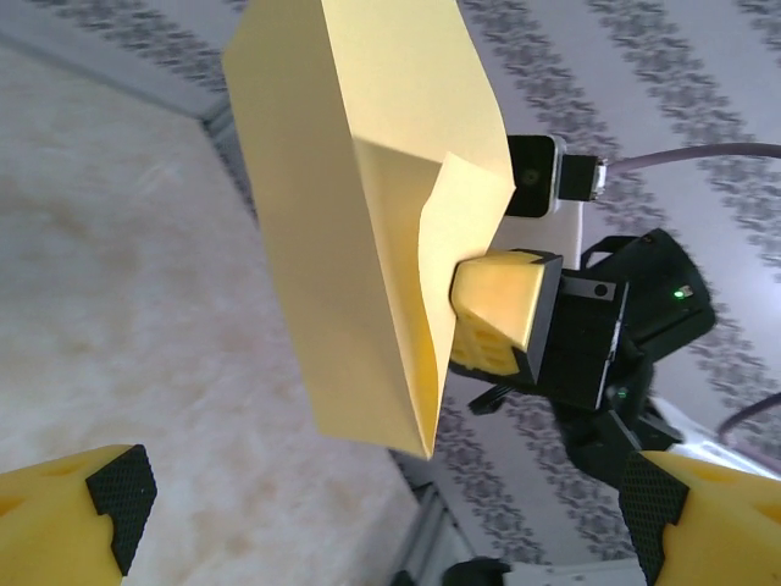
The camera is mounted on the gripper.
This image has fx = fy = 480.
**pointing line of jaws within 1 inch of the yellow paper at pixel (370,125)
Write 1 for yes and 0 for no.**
0

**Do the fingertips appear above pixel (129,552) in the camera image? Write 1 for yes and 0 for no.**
1

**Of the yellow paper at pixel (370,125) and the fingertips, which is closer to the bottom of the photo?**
the fingertips

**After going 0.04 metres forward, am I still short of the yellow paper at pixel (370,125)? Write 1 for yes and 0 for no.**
1

